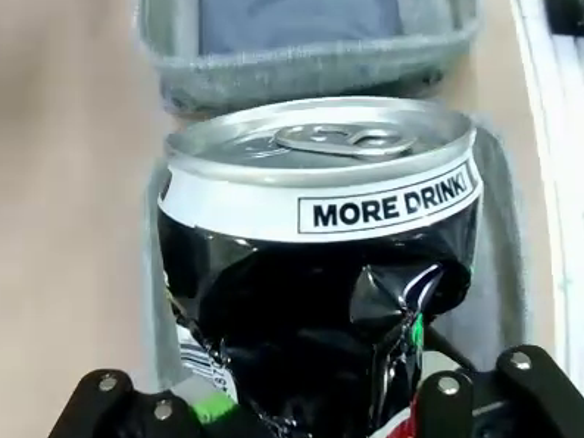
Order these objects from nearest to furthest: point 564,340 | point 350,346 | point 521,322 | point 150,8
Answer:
1. point 350,346
2. point 521,322
3. point 150,8
4. point 564,340

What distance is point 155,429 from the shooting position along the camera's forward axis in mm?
101

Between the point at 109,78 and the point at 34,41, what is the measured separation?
0.093 meters

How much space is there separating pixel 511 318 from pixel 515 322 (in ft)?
0.043

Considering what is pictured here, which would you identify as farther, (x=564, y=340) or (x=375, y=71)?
(x=564, y=340)

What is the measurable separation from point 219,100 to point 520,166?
22.5 cm

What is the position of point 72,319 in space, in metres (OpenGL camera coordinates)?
(-0.173, -0.082, -0.395)

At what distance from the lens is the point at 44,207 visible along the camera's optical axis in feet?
1.335

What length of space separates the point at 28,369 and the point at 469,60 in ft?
1.425

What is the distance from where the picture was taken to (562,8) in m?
0.518

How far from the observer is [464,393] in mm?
102

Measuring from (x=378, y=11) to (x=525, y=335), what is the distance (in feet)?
0.840

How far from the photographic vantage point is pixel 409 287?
0.323ft

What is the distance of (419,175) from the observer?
9.8cm

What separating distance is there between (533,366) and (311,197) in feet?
0.215

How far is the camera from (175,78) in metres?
0.317

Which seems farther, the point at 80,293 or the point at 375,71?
the point at 80,293

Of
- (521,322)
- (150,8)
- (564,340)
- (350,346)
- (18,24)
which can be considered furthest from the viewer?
(564,340)

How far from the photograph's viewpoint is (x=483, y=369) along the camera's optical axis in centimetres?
34.8

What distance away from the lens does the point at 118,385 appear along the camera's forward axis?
0.111 m

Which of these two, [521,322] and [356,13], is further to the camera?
[356,13]

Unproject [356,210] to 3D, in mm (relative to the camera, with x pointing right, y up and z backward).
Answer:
(12, 1, -95)

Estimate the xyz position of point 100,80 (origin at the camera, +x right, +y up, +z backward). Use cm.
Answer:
(-15.8, 11.5, -41.3)
